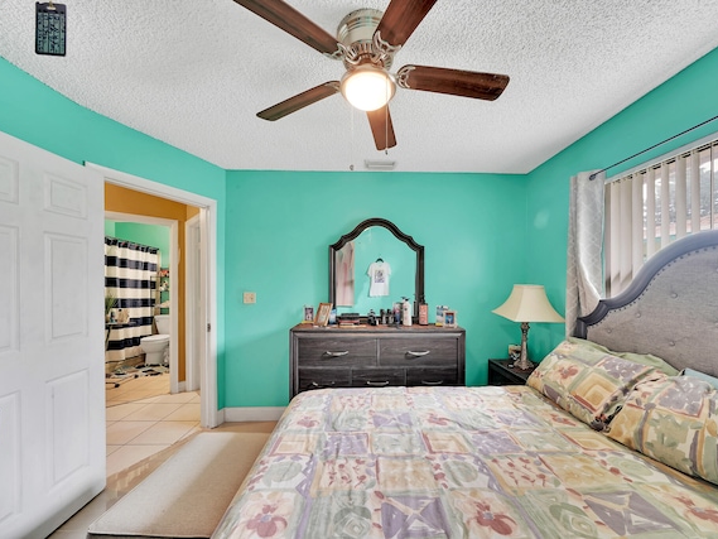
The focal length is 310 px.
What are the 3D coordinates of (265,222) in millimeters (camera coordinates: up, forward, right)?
(470, 3207, -934)

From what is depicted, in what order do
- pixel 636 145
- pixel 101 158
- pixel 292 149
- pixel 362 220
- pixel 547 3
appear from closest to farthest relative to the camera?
1. pixel 547 3
2. pixel 636 145
3. pixel 101 158
4. pixel 292 149
5. pixel 362 220

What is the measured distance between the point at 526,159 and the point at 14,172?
11.3 feet

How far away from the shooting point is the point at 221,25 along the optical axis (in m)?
1.36

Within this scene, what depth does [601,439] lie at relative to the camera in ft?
4.33

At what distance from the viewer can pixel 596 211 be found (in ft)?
6.81

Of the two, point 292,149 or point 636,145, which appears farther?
point 292,149

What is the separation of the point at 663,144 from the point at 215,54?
2374mm

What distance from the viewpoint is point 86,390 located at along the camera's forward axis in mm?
1989

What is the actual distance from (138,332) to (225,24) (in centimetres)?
517

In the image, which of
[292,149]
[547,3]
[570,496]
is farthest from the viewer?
[292,149]

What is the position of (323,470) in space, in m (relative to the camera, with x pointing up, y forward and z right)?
(-0.74, 1.17, -0.13)

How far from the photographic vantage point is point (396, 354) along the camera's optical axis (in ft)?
8.87

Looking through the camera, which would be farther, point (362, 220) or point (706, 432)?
point (362, 220)

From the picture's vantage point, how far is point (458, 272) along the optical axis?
3.15m

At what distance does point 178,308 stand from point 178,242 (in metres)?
0.79

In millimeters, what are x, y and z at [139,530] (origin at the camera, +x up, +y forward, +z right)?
(-1024, 1268, -857)

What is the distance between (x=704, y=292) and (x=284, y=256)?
2.98 meters

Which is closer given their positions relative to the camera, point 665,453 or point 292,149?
point 665,453

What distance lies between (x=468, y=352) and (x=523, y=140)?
201 cm

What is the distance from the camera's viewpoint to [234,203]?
126 inches

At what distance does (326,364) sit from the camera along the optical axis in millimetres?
2720

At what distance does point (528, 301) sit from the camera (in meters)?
2.50
